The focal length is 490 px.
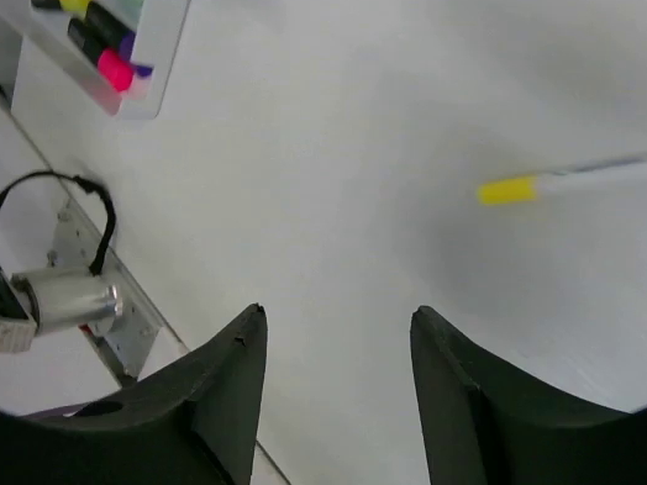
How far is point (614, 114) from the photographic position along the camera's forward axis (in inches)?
9.05

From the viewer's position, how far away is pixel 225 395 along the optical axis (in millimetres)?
93

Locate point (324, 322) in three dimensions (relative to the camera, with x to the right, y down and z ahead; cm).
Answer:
(0.1, 6.0, 36.2)

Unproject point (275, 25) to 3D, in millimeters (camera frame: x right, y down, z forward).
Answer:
(-34, -156, 350)

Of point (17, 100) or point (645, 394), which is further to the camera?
point (17, 100)

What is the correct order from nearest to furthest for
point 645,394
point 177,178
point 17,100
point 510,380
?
point 510,380 < point 645,394 < point 177,178 < point 17,100

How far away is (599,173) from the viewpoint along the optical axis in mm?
236

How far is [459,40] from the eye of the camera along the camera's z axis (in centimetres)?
27.1

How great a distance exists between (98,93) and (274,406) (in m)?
0.32

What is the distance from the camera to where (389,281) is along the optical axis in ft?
1.06

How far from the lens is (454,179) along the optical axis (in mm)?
285

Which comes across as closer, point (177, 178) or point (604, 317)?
point (604, 317)

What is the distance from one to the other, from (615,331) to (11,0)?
63.5 cm

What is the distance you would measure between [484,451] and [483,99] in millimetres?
235

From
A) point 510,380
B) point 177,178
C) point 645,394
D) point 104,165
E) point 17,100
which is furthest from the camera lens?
point 17,100

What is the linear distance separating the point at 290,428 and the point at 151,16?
348 mm

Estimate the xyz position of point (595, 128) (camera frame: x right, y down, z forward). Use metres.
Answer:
(0.137, -0.057, 0.236)

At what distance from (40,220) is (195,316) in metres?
0.29

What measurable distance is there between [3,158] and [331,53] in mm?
528

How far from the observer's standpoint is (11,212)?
0.66 m

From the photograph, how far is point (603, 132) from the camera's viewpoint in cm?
23.4

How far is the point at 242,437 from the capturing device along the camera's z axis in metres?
0.11

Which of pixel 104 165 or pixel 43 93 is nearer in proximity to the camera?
pixel 104 165
